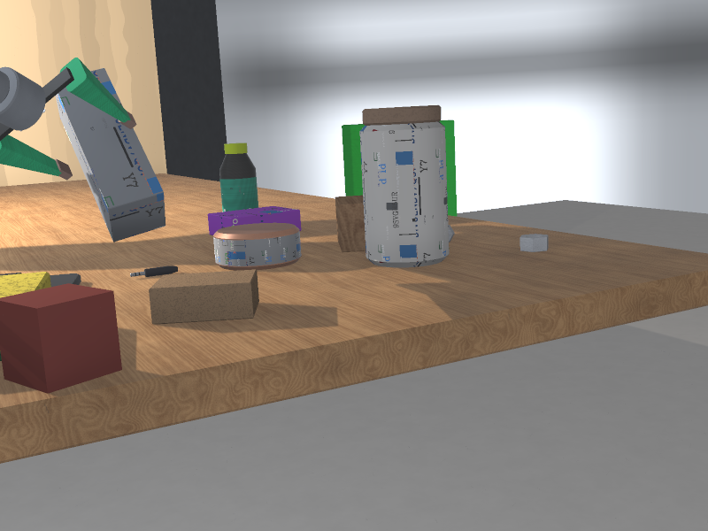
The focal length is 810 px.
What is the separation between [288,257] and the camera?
0.783 meters

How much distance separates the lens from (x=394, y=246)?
73.9cm

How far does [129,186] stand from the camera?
0.965 meters

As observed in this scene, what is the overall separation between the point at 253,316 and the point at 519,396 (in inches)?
71.41

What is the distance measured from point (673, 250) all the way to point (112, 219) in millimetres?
620

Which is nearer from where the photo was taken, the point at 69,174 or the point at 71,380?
the point at 71,380

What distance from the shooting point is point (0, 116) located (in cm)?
86.2

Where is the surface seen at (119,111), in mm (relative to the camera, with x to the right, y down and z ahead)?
(-277, -183, 961)

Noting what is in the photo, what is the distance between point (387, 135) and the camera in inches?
28.40

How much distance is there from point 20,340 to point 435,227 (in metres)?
0.397

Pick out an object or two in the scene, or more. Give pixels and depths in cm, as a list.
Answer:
- plug (157,271): 76.8 cm
- block (58,336): 44.6 cm
- can (257,246): 76.6 cm
- box (113,165): 97.7 cm

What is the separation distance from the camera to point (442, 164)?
29.27 inches

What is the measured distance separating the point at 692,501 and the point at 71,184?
1.647 m

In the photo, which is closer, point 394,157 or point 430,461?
point 394,157

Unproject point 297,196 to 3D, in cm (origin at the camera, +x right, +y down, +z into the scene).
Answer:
(-10.2, -12.6, 148.0)

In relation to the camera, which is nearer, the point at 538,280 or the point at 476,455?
the point at 538,280

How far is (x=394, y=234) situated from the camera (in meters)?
0.737

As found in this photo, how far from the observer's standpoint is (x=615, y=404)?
2187 millimetres
